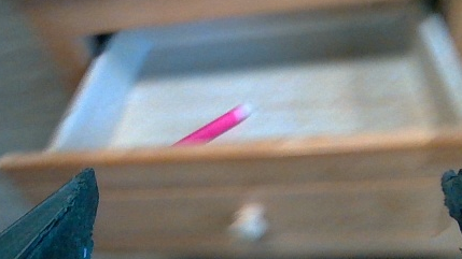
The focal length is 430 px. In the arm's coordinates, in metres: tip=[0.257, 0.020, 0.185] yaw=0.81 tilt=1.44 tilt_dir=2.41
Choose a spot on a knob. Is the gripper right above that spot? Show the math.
Knob: at (250, 221)
Where the gripper would land: below the image
Gap right in the image: about -0.041 m
Gap up in the image: about 0.126 m
Image right, in the arm's axes = (cos(yaw), sin(yaw)) = (cos(0.81), sin(0.81)) = (0.689, 0.724)
Image up, in the arm's axes = (-sin(yaw), cos(yaw)) = (-0.724, 0.689)
Move = gap right * image right + gap up * image up = -0.041 * (0.689, 0.724) + 0.126 * (-0.724, 0.689) = (-0.119, 0.057) m
New position = tip + move = (0.257, 0.020) + (-0.119, 0.057) = (0.138, 0.077) m
Length of the move = sqrt((-0.119)^2 + 0.057^2) = 0.132 m
Lined up (within 0.02 m)? 0.132 >= 0.02, so no
